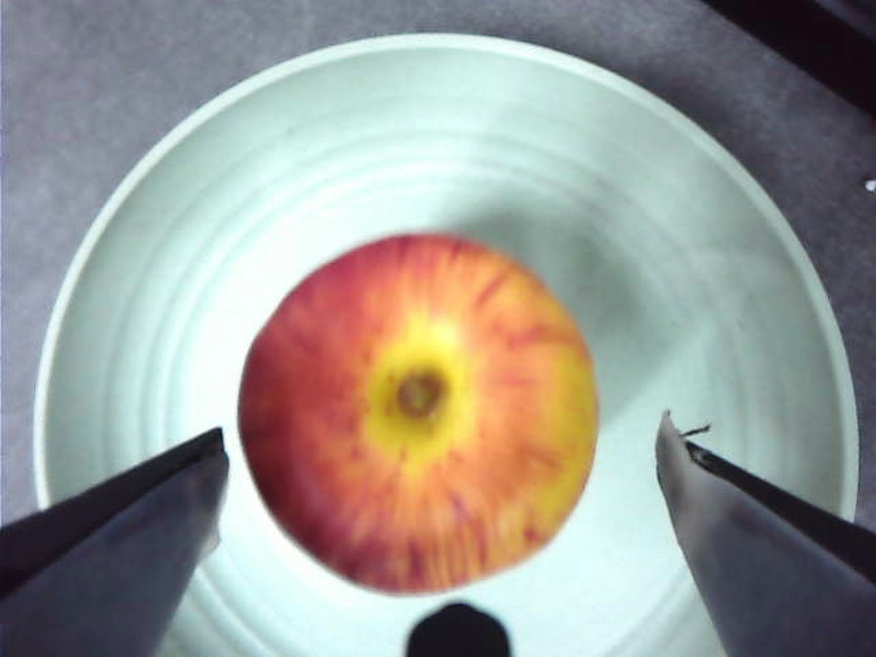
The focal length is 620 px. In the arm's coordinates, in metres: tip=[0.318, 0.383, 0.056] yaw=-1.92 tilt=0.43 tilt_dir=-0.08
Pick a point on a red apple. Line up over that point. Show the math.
Red apple: at (418, 412)
Where the gripper would land: (448, 445)
Gap right in the picture ≈ -0.002 m
Gap up in the picture ≈ 0.010 m
Picture right, in the arm's axes = (cos(yaw), sin(yaw)) = (cos(-1.92), sin(-1.92)) = (-0.342, -0.940)
Picture up, in the arm's axes = (-sin(yaw), cos(yaw)) = (0.940, -0.342)
Move = gap right × picture right + gap up × picture up = -0.002 × (-0.342, -0.940) + 0.010 × (0.940, -0.342) = (0.010, -0.002) m
Goal = tip + move = (0.318, 0.383) + (0.010, -0.002) = (0.328, 0.381) m
Distance to move = √(0.010² + (-0.002)²) = 0.010 m
Lined up to begin with (within 0.02 m)? 0.010 < 0.02, so yes
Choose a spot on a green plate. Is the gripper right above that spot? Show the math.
Green plate: at (412, 137)
Where the gripper would land: (448, 445)
Gap right in the picture ≈ -0.015 m
Gap up in the picture ≈ 0.079 m
Picture right, in the arm's axes = (cos(yaw), sin(yaw)) = (cos(-1.92), sin(-1.92)) = (-0.342, -0.940)
Picture up, in the arm's axes = (-sin(yaw), cos(yaw)) = (0.940, -0.342)
Move = gap right × picture right + gap up × picture up = -0.015 × (-0.342, -0.940) + 0.079 × (0.940, -0.342) = (0.079, -0.013) m
Goal = tip + move = (0.318, 0.383) + (0.079, -0.013) = (0.397, 0.370) m
Distance to move = √(0.079² + (-0.013)²) = 0.080 m
Lined up (within 0.02 m)? 0.080 ≥ 0.02, so no
